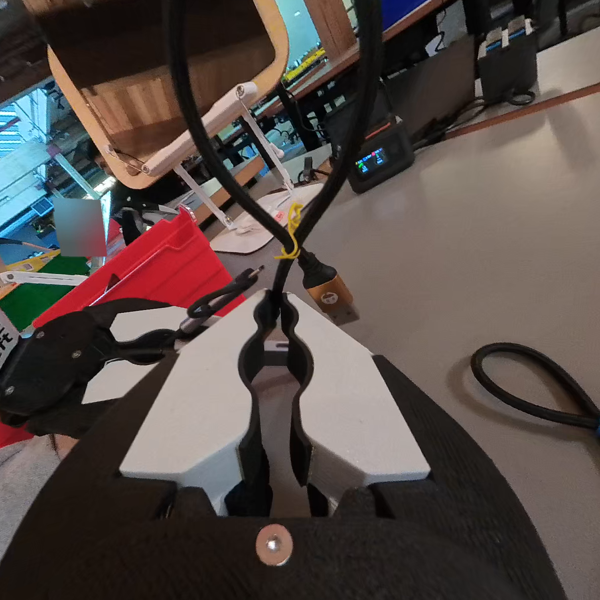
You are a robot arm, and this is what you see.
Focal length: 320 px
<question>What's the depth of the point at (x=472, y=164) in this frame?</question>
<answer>Approximately 0.323 metres.</answer>
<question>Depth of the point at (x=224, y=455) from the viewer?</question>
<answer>Its depth is about 0.065 metres.</answer>
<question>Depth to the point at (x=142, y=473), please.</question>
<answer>Its depth is about 0.060 metres.</answer>
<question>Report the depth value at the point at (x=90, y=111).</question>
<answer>Roughly 0.502 metres.</answer>
